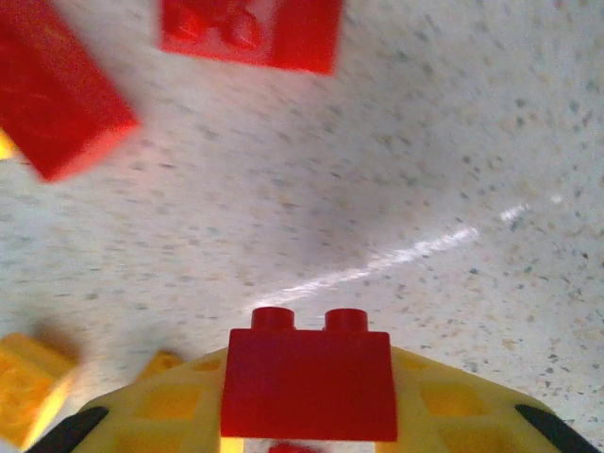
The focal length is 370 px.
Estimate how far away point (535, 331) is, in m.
0.135
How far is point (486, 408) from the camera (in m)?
0.062
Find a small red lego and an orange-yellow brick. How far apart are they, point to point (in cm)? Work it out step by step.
Small red lego: pixel (310, 385), depth ≈ 6.8 cm
Orange-yellow brick: pixel (28, 387), depth ≈ 16.8 cm
Difference across the image ≈ 13.4 cm
Depth difference = 16.8 - 6.8 = 10.0 cm
Total distance = √(difference across the image² + depth difference²) = √(13.4² + 10.0²) = 16.7 cm
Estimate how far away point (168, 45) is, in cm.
9.8
